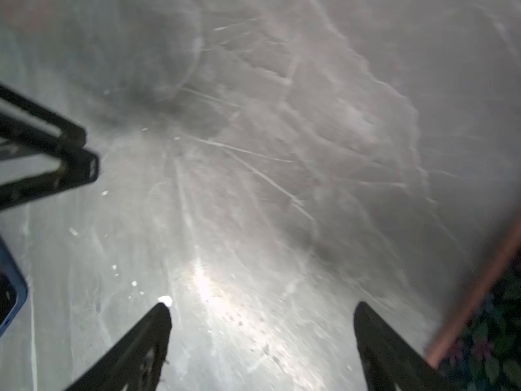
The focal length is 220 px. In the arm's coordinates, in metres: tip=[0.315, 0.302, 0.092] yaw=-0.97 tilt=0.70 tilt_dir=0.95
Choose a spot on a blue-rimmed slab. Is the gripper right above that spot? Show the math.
Blue-rimmed slab: at (16, 287)
Spot straight below the gripper: (283, 277)
Error right in the image ≈ -0.285 m
Error up in the image ≈ -0.022 m
Image right, in the arm's axes = (cos(yaw), sin(yaw)) = (cos(-0.97), sin(-0.97)) = (0.565, -0.825)
Image up, in the arm's axes = (-sin(yaw), cos(yaw)) = (0.825, 0.565)
Move = error right × image right + error up × image up = -0.285 × (0.565, -0.825) + (-0.022) × (0.825, 0.565) = (-0.179, 0.223) m
Goal = tip + move = (0.315, 0.302) + (-0.179, 0.223) = (0.136, 0.525) m
Length of the move = √((-0.179)² + 0.223²) = 0.286 m
Lined up (within 0.02 m)? 0.286 ≥ 0.02, so no
